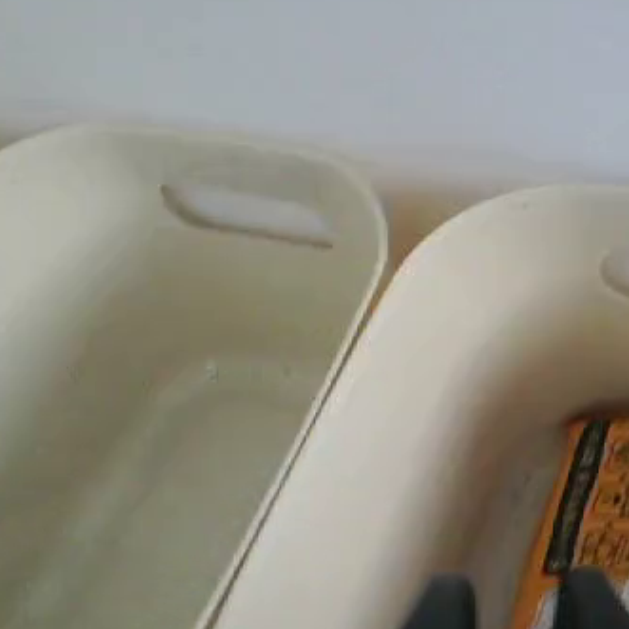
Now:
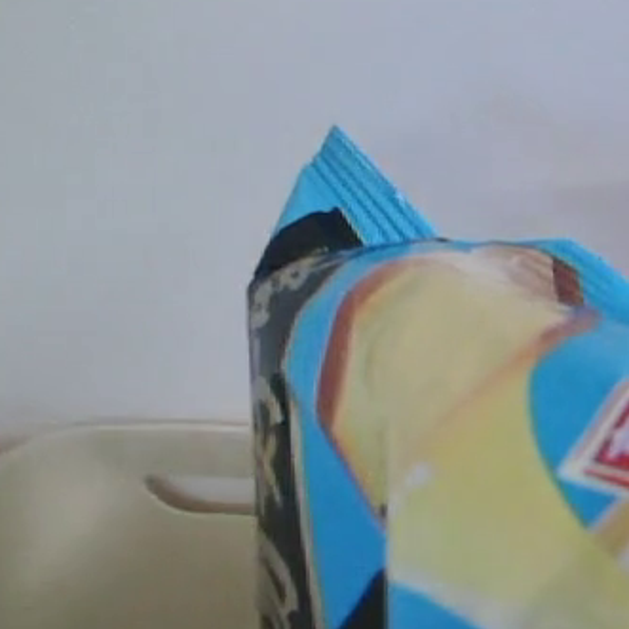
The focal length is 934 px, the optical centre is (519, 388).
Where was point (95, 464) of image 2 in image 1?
[120, 154]
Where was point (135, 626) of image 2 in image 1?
[131, 320]
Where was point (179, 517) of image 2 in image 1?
[190, 222]
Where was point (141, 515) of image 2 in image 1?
[154, 214]
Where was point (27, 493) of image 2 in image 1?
[49, 169]
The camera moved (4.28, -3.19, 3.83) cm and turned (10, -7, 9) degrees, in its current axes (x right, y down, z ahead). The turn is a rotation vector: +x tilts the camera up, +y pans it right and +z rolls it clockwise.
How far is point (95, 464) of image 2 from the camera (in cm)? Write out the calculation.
In image 1: (120, 154)
Lens distortion: small
With the camera's turn undone = (120, 154) rotated by (-10, 7, -9) degrees = (239, 379)
Parallax in x = 239 − 95 = 144 px
Pixels from centre = 239 − 519 = -280 px
Depth = (focal length × move right − pixels from centre × move ahead) / parallax = (934 × 4.28 − (-280) × 3.83) / 144 = (3997.52 − (-1072.4)) / 144 = 5069.92 / 144 = 35.2 cm
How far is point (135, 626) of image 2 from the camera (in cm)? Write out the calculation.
In image 1: (131, 320)
Lens distortion: small
With the camera's turn undone = (131, 320) rotated by (-10, 7, -9) degrees = (263, 533)
Parallax in x = 263 − 135 = 128 px
Pixels from centre = 263 − 519 = -256 px
Depth = (focal length × move right − pixels from centre × move ahead) / parallax = (934 × 4.28 − (-256) × 3.83) / 128 = (3997.52 − (-980.48)) / 128 = 4978 / 128 = 38.9 cm
